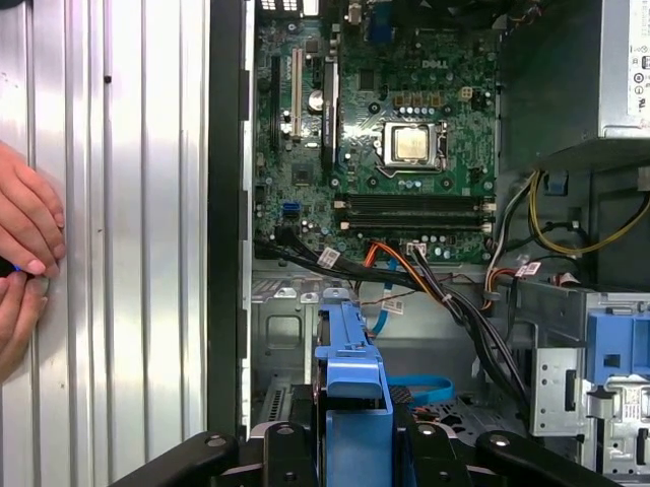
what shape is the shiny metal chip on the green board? roughly square
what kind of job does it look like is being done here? assembling or disassembling a desktop computer
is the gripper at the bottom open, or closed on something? closed on a blue thing
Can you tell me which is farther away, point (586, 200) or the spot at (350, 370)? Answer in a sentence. Point (586, 200) is deeper.
